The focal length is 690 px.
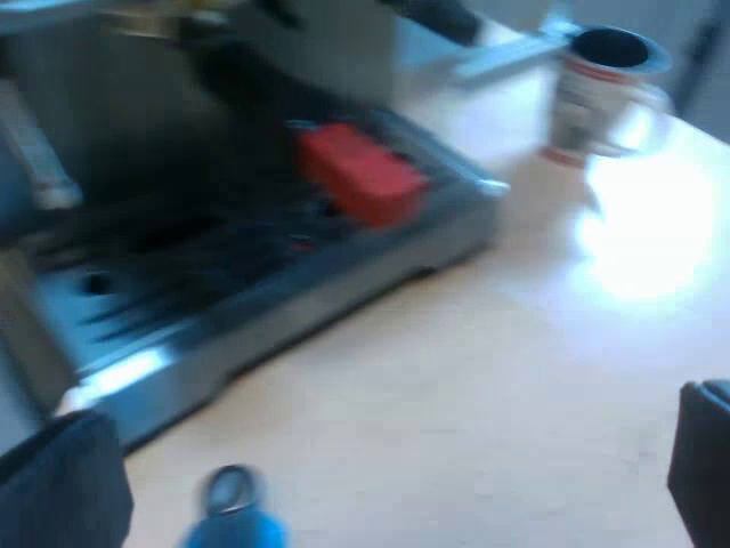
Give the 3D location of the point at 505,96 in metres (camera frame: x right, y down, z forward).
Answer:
(0.128, -0.190, 0.679)

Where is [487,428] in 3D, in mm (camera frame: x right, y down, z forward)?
(65, 78, 395)

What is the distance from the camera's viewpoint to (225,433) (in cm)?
37.7

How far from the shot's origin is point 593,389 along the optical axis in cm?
42.3

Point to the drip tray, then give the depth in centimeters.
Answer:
(228,303), 37.5 centimeters

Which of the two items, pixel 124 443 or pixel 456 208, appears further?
pixel 456 208

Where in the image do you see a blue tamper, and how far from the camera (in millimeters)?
[235,515], 270 millimeters

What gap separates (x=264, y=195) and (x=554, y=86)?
0.282 meters

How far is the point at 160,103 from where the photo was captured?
1.345ft

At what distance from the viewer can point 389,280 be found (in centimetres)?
44.9

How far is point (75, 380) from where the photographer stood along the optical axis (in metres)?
0.326

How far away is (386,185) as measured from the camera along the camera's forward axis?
0.236m

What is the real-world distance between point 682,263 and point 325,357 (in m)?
0.284

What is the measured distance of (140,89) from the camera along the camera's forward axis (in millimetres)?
395

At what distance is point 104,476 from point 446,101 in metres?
0.599

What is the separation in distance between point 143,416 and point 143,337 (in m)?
0.039

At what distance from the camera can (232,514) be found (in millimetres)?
270

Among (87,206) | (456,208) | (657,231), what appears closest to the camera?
(87,206)

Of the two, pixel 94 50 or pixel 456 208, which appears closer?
pixel 94 50
